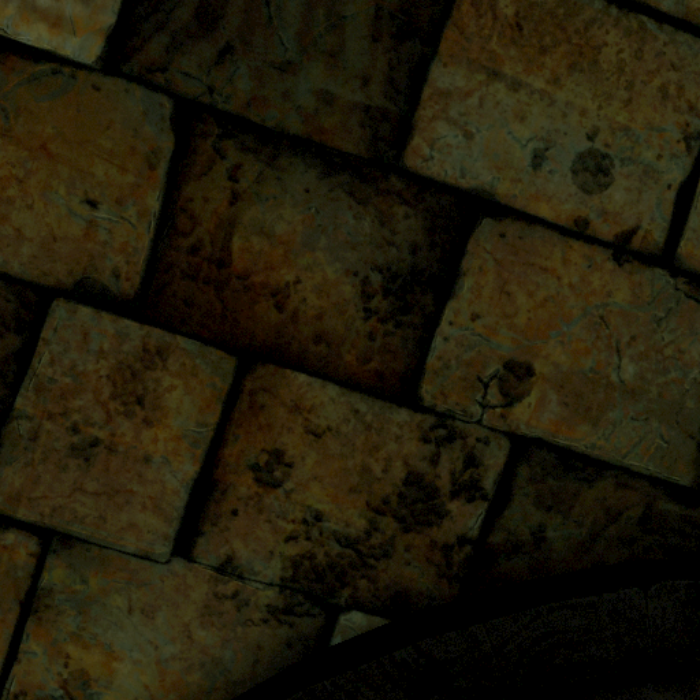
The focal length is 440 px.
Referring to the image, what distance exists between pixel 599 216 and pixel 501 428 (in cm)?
72

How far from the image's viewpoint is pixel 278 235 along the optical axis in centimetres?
133

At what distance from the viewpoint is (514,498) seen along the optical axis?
137cm

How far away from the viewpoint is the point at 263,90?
133cm

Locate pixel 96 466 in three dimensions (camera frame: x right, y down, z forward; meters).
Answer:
(-0.76, 0.35, 1.29)

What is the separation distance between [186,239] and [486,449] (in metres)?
1.11

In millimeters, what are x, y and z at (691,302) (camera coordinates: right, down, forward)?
(1079, -145, 1406)

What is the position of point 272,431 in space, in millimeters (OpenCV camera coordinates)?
(-238, 252, 1324)

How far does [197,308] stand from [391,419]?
68cm

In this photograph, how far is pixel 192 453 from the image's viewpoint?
131 cm

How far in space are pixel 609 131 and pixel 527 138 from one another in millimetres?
259

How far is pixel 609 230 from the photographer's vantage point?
1392 mm

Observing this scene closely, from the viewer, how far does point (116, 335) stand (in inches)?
51.2

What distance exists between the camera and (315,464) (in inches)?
52.4

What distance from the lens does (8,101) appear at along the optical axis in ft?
4.23

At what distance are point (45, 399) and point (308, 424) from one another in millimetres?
780

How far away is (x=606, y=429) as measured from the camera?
1.39 meters

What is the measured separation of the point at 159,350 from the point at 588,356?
52.1 inches
